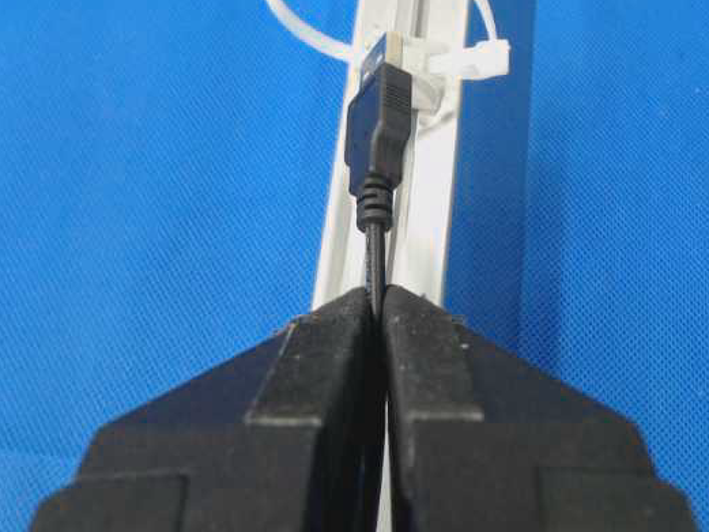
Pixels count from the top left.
Prompt: Please tell me whether the point at (297, 482) or the point at (309, 123) is farther from the camera.
A) the point at (309, 123)
B) the point at (297, 482)
Response: A)

Prompt: In this picture, how far from the camera is the point at (11, 514)?
A) 2 inches
B) 4 inches
C) 8 inches
Response: C)

Prompt: Estimate the real-world distance between the point at (466, 278) and the point at (297, 482).
A) 6 inches
B) 3 inches
C) 2 inches
D) 1 inch
Response: A)

Prompt: Camera distance of the point at (253, 114)?
A) 18 inches
B) 10 inches
Response: B)

Prompt: What is the depth value of the point at (466, 278)?
A) 4 inches
B) 9 inches
C) 1 inch
D) 2 inches
Response: B)

Prompt: Could you estimate how far the point at (441, 274) is from the camera?
A) 8 inches
B) 4 inches
C) 1 inch
D) 2 inches
Response: A)

Prompt: What's the distance from my viewpoint to the point at (610, 480)?
A) 5 inches
B) 3 inches
C) 2 inches
D) 8 inches
Response: B)

Prompt: In three-dimensional space, how far apart are the point at (610, 480) and the point at (253, 114)?
A) 5 inches
B) 7 inches
C) 3 inches
Response: B)

